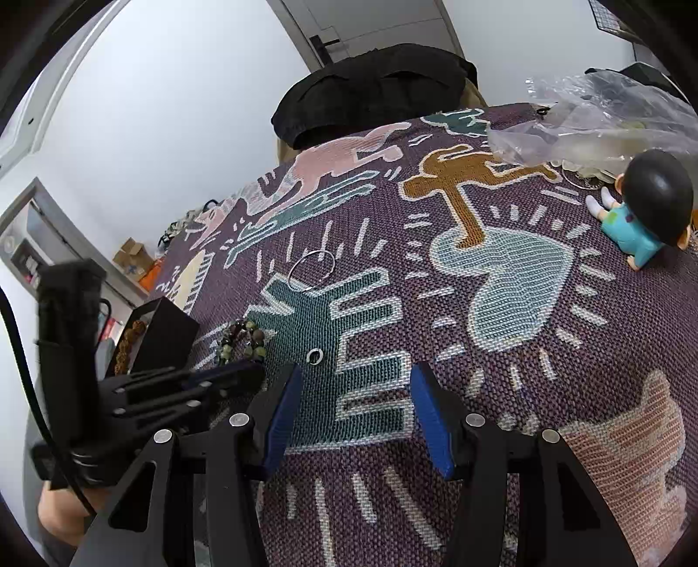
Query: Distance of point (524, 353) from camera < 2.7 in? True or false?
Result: false
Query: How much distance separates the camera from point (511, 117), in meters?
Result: About 0.281 m.
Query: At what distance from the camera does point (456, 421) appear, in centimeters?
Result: That's 7.5 cm.
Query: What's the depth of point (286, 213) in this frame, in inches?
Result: I'd say 13.6 in.
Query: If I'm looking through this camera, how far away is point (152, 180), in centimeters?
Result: I'd say 145.3 cm.
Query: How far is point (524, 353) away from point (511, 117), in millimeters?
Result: It's about 368 mm.
